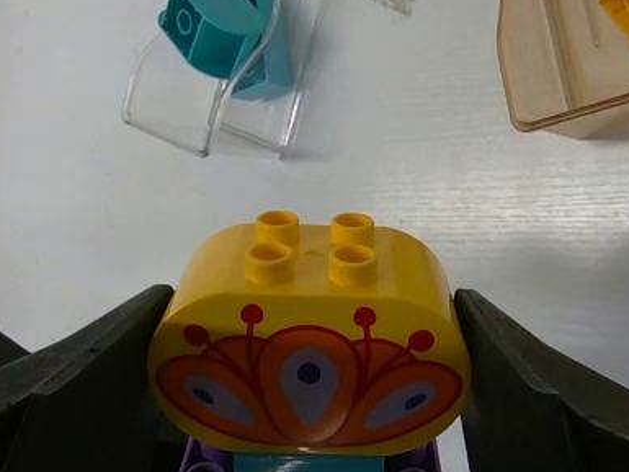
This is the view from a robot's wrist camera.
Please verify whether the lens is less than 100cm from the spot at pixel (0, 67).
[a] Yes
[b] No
a
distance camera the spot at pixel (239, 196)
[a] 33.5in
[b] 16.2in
b
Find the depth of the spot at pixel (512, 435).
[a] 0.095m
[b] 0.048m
a
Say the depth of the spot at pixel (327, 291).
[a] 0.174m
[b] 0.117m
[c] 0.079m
b
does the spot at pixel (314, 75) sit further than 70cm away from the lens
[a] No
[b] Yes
a
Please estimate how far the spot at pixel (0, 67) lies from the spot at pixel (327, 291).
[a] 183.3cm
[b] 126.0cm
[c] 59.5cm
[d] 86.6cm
c
